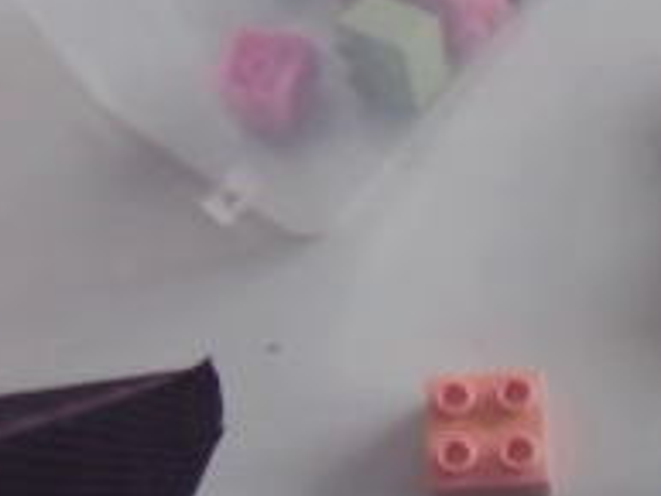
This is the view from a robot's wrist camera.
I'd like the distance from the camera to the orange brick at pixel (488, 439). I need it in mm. Roughly 192mm from the viewpoint.
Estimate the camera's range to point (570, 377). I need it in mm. The camera is 215mm from point (570, 377).
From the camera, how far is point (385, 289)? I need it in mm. Somewhere near 245mm.
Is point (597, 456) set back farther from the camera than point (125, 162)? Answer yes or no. No
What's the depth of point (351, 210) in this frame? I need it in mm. Depth: 263mm.
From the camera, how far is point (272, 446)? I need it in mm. Looks like 226mm.
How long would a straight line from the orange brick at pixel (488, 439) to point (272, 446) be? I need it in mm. I'd say 68mm.
